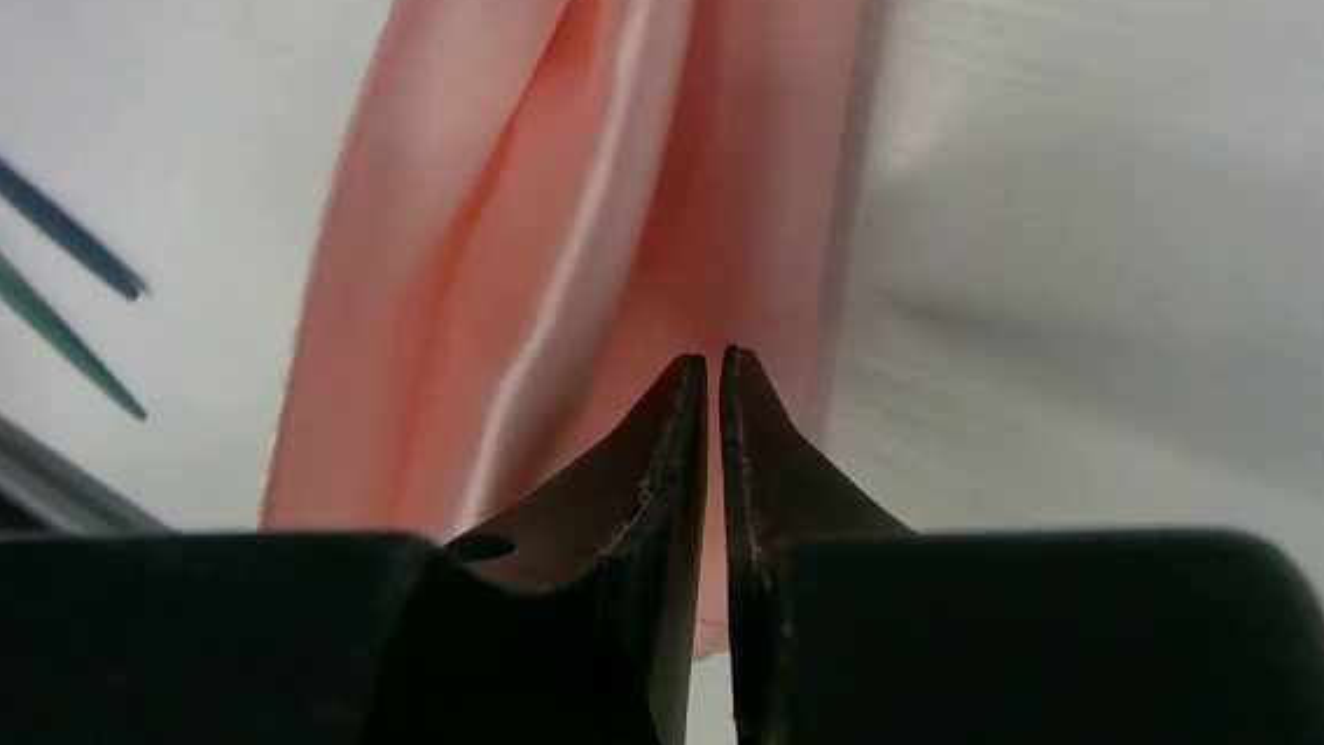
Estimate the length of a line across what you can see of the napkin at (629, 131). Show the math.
Physical size ≈ 8.0 cm
Edge pixels: (365, 78), (841, 175)
Apparent size = √((841 - 365)² + (175 - 78)²) = 486 px
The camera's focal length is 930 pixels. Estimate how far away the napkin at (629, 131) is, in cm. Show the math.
Depth = focal length × physical size / apparent size = 930 × 8.0 / 486 = 15.3 cm
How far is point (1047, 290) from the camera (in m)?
0.155
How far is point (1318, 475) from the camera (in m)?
0.144
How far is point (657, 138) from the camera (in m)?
0.140
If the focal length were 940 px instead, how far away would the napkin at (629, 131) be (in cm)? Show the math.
Depth = focal length × physical size / apparent size = 940 × 8.0 / 486 = 15.5 cm
